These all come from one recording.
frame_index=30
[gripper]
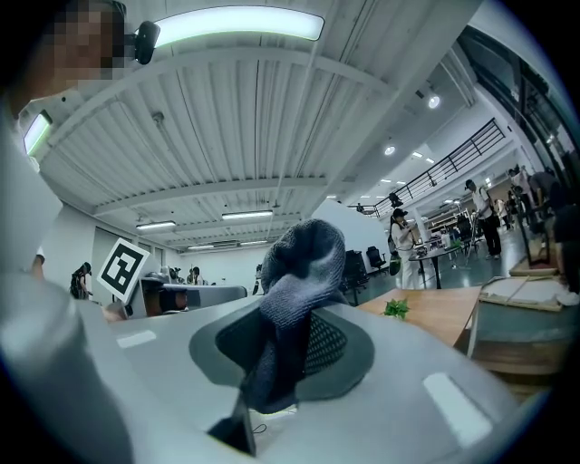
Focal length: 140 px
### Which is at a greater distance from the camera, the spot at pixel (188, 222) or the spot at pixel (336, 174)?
spot at pixel (188, 222)

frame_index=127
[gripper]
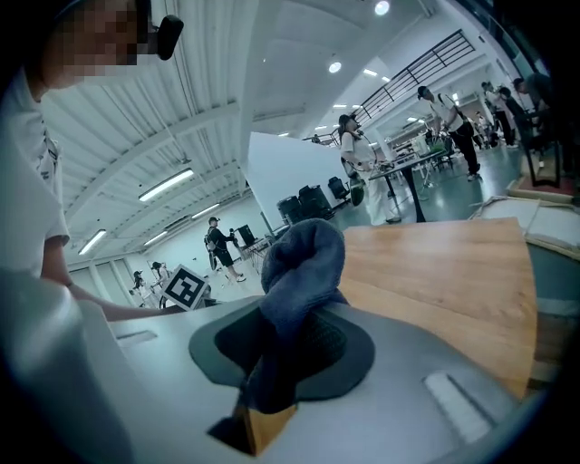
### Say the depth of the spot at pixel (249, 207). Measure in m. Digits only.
5.28

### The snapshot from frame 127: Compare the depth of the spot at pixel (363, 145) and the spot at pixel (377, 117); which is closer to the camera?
spot at pixel (363, 145)

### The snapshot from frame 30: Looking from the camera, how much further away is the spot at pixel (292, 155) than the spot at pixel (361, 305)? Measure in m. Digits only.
0.76

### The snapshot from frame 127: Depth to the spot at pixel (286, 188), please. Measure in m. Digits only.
3.80

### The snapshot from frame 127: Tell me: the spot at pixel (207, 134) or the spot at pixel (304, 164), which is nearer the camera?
spot at pixel (207, 134)

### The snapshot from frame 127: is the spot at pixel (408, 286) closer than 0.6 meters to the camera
yes

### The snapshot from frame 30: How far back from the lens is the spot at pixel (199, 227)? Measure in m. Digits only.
3.78

